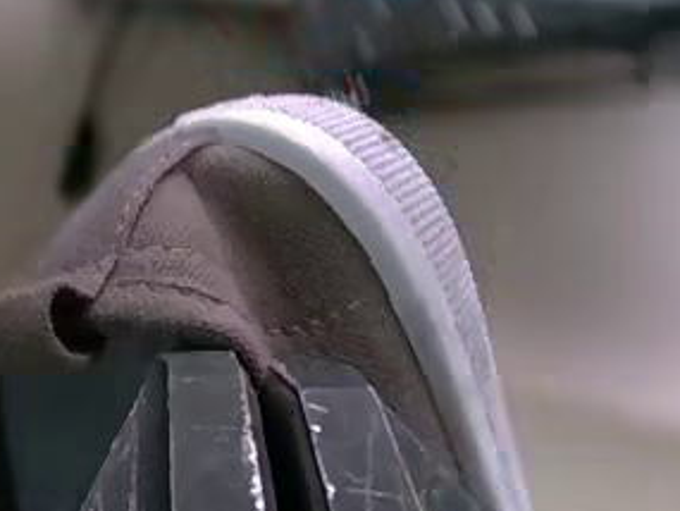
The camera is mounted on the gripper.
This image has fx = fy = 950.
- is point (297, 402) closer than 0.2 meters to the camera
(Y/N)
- Y
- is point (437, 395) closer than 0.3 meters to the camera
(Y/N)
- Y
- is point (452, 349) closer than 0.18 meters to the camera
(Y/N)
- Y
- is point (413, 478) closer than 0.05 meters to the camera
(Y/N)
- N
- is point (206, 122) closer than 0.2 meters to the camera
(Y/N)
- Y
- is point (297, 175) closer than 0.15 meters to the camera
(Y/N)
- Y
